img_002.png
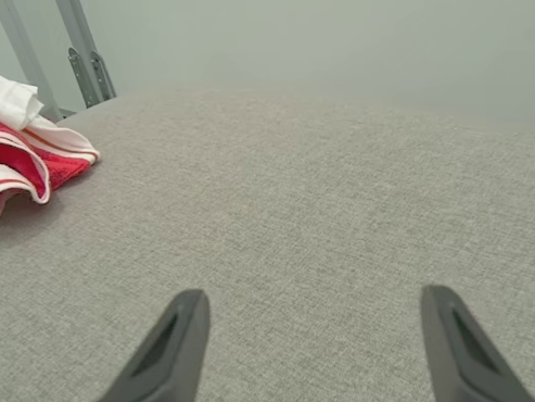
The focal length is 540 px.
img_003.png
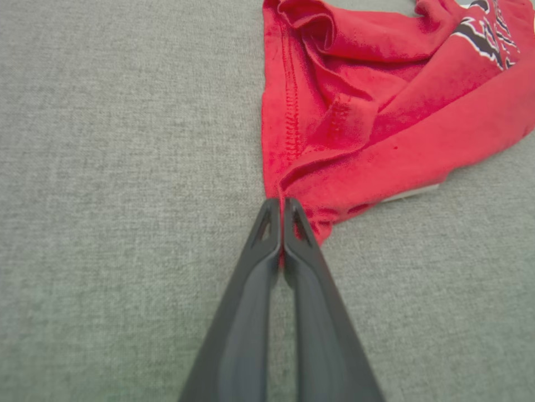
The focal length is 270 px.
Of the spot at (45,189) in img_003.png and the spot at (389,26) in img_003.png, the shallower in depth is the spot at (45,189) in img_003.png.
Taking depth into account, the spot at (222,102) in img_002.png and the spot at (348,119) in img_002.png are twelve centimetres apart.
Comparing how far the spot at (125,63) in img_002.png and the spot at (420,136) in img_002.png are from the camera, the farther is the spot at (125,63) in img_002.png.
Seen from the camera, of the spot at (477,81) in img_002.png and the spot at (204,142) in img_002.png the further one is the spot at (477,81) in img_002.png.
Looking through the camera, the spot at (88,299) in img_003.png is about eight centimetres away.
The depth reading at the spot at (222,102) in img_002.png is forty-five centimetres.
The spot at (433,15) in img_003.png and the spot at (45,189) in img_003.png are twenty-nine centimetres apart.
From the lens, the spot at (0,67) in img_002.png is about eighty-five centimetres away.
